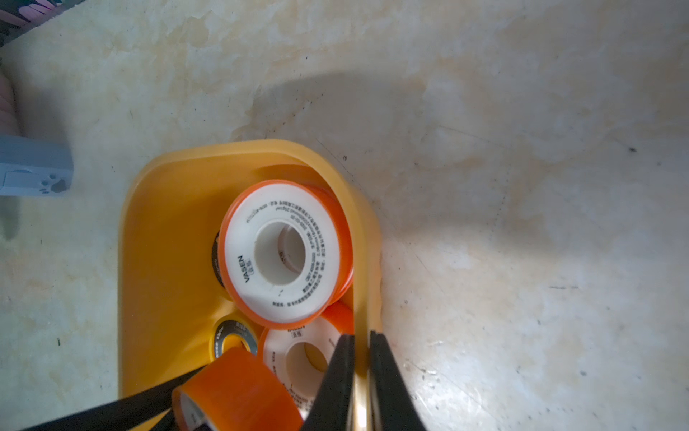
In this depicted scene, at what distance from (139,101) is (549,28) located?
0.348m

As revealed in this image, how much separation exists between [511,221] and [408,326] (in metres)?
0.085

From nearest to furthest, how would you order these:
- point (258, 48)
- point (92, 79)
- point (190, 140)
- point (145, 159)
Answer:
1. point (258, 48)
2. point (190, 140)
3. point (145, 159)
4. point (92, 79)

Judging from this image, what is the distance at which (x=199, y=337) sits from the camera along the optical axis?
0.183 meters

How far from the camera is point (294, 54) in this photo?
183 millimetres

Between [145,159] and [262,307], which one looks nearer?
[262,307]

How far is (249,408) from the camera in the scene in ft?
0.335

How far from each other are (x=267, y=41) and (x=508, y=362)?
0.264 metres

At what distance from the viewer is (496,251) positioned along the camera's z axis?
5.40 inches

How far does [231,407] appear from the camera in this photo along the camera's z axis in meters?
0.100

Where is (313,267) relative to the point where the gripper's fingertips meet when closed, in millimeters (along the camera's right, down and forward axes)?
(-20, -24, 25)

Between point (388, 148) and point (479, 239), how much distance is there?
0.076 meters

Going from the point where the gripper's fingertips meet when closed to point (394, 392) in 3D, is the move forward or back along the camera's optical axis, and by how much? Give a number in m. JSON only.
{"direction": "back", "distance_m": 0.030}

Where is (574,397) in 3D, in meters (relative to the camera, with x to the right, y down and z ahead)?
(0.115, 0.091, 0.125)

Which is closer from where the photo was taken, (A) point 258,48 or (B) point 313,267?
(B) point 313,267

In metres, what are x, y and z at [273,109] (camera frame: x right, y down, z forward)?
(-0.062, -0.075, 0.190)

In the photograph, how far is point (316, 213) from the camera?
119 mm

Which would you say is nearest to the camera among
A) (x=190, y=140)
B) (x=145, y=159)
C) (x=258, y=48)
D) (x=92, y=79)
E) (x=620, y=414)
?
(x=620, y=414)

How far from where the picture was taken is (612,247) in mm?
120

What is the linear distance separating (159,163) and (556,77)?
221 millimetres

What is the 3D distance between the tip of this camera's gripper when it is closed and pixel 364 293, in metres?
0.022

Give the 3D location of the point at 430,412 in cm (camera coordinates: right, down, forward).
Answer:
(4.8, 11.7, 15.0)

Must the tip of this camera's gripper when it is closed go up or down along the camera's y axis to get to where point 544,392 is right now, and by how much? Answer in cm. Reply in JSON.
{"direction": "down", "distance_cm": 4.0}

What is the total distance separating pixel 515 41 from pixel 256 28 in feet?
0.614

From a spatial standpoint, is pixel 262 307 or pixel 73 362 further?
pixel 73 362

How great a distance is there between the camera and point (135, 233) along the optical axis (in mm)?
148

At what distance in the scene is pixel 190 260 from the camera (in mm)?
176
